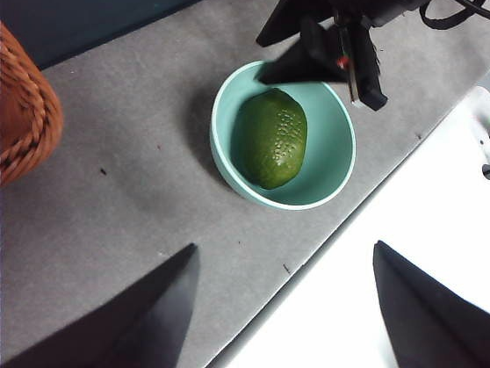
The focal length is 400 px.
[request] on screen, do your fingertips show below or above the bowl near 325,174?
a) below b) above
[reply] a) below
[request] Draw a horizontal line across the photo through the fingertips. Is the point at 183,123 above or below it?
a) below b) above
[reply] b) above
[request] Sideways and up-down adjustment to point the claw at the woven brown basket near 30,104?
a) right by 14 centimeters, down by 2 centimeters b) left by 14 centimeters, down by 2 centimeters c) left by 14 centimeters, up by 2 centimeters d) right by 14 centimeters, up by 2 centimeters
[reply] c) left by 14 centimeters, up by 2 centimeters
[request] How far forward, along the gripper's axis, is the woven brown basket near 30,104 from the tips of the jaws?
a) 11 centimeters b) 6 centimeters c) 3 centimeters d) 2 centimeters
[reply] a) 11 centimeters
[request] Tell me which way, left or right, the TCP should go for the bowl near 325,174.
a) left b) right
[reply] b) right
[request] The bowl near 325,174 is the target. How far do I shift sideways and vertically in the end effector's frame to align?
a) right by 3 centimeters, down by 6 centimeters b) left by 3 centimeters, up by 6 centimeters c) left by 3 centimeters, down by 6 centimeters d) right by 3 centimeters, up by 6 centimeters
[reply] a) right by 3 centimeters, down by 6 centimeters
